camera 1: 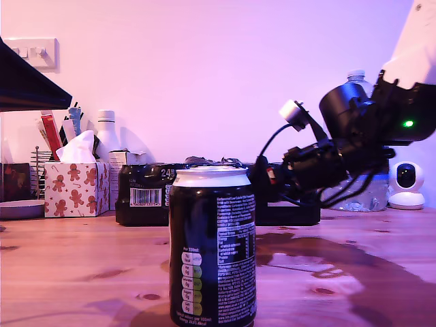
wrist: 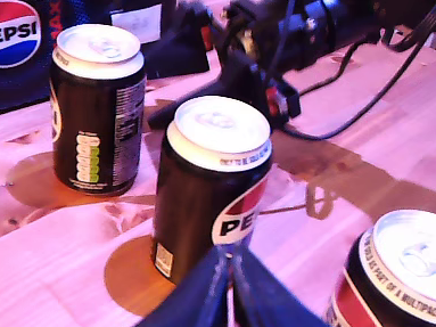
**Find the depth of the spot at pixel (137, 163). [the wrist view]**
39.9 centimeters

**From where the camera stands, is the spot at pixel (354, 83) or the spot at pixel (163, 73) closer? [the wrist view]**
The spot at pixel (163, 73)

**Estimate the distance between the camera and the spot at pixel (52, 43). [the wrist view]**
44.9 centimeters

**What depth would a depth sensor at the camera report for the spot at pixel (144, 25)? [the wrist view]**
51.3 centimeters

